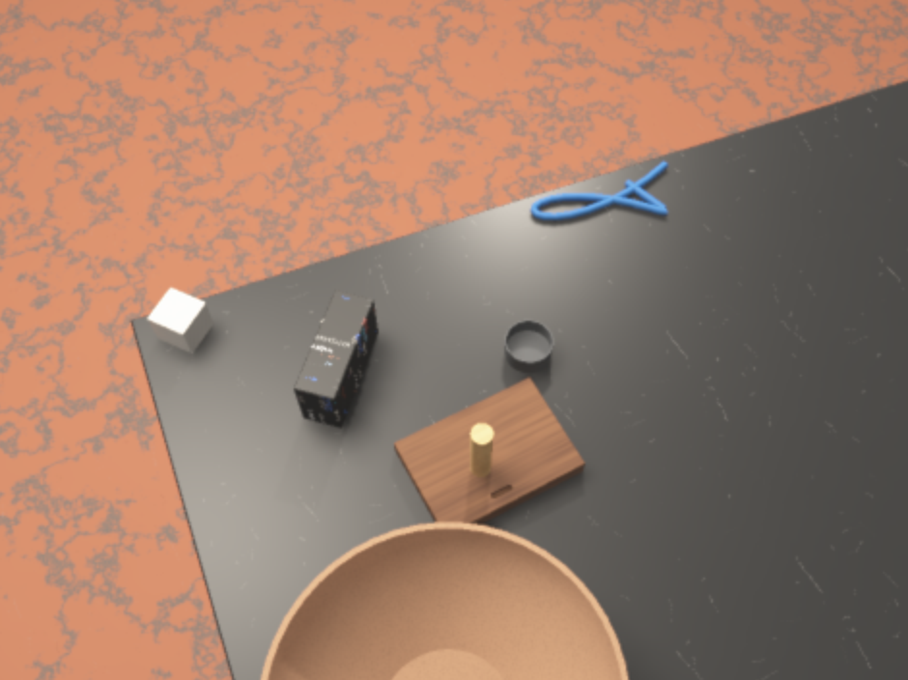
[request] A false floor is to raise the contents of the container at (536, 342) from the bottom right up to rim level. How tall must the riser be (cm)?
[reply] About 1.5 cm.
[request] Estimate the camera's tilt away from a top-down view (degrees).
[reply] About 31 deg.
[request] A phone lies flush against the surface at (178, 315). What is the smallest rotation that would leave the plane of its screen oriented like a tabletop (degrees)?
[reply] About 1 deg.
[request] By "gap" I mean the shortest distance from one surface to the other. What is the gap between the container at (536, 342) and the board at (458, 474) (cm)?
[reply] About 1.2 cm.
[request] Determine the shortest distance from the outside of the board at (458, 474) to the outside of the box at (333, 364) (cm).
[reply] About 4.6 cm.
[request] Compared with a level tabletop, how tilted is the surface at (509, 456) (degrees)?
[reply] About 0 deg.
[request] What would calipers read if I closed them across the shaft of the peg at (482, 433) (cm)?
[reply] About 1.6 cm.
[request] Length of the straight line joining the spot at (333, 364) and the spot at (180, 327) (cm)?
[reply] About 13.2 cm.
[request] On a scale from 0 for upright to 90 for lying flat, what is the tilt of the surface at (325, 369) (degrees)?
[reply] About 90 deg.
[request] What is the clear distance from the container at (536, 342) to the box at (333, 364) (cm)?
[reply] About 10.4 cm.
